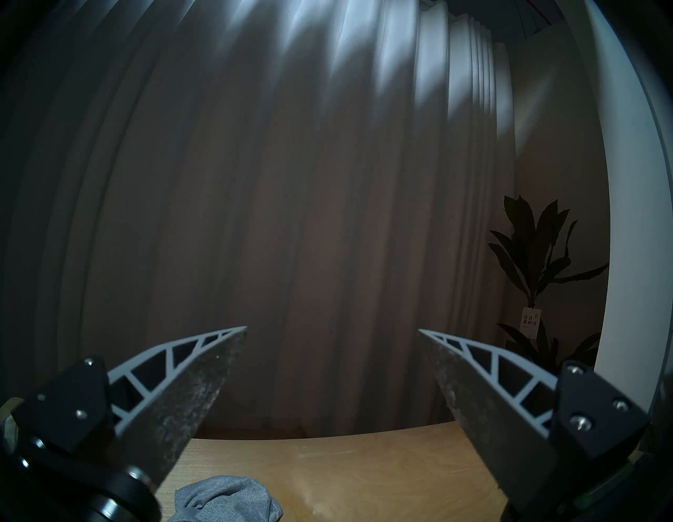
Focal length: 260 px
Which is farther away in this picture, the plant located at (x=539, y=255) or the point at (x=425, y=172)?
the point at (x=425, y=172)
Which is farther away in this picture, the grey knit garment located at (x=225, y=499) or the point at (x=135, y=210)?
the point at (x=135, y=210)
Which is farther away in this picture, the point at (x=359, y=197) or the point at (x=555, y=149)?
the point at (x=555, y=149)
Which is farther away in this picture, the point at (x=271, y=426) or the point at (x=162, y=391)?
the point at (x=271, y=426)
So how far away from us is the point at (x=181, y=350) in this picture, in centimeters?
8.0 cm
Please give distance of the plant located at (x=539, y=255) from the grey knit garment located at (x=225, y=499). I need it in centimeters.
119.0 cm
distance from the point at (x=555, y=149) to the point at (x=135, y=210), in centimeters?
202.6 cm
